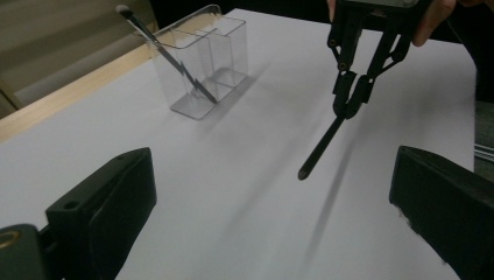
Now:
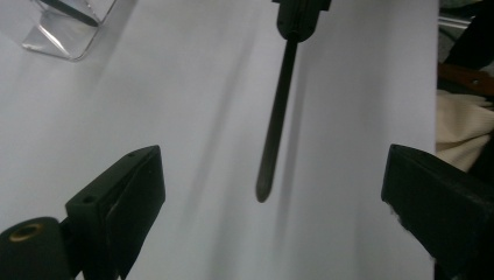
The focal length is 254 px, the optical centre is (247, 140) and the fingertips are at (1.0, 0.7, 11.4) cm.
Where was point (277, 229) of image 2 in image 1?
[311, 246]
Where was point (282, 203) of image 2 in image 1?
[319, 227]
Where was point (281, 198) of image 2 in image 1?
[319, 220]
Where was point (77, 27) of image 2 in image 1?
[203, 102]
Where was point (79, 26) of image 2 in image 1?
[205, 102]
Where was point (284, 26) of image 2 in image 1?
[338, 107]
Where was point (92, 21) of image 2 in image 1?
[214, 100]
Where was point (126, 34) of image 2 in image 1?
[232, 110]
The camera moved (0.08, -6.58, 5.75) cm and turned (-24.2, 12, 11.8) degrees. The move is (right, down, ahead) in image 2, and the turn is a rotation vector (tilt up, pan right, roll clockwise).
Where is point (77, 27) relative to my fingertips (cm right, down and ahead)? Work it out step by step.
Same point in image 1: (203, 102)
Lens distortion: small
With the camera's turn undone = (203, 102) rotated by (24.2, -12, -11.8) degrees = (110, -11)
Disparity in y = -11 - 27 = -38 px
Pixels from centre = -11 - 140 = -151 px
Depth = (focal length * move down - pixels from centre * move ahead) / disparity = (254 * (-6.58) - (-151) * 5.75) / (-38) = (-1671.32 - (-868.25)) / (-38) = -803.07 / (-38) = 21.1 cm
Right of the camera ≈ -14.3 cm
Down from the camera ≈ -9.5 cm
Offset = (right, down, depth) - fingertips = (-14.3, -9.5, 21.1) - (1.0, 0.7, 11.4) = (-15.3, -10.2, 9.7) cm
If I closed now, would that point be between the fingertips? no
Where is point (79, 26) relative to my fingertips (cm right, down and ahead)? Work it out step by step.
Same point in image 1: (205, 102)
Lens distortion: small
With the camera's turn undone = (205, 102) rotated by (24.2, -12, -11.8) degrees = (113, -11)
Disparity in y = -11 - 26 = -37 px
Pixels from centre = -11 - 140 = -151 px
Depth = (focal length * move down - pixels from centre * move ahead) / disparity = (254 * (-6.58) - (-151) * 5.75) / (-37) = (-1671.32 - (-868.25)) / (-37) = -803.07 / (-37) = 21.7 cm
Right of the camera ≈ -14.5 cm
Down from the camera ≈ -9.9 cm
Offset = (right, down, depth) - fingertips = (-14.5, -9.9, 21.7) - (1.0, 0.7, 11.4) = (-15.5, -10.6, 10.3) cm
If I closed now, would that point be between the fingertips? no
